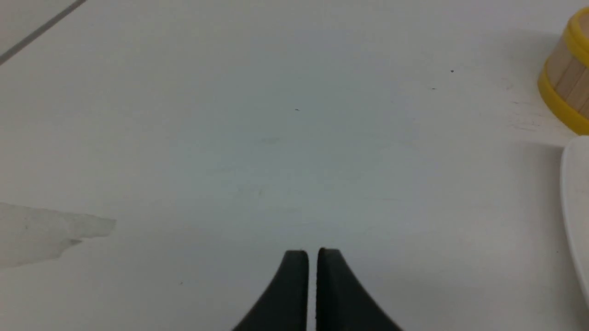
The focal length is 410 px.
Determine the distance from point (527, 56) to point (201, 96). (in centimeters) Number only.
37.8
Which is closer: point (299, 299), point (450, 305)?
point (299, 299)
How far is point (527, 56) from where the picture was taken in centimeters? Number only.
48.6
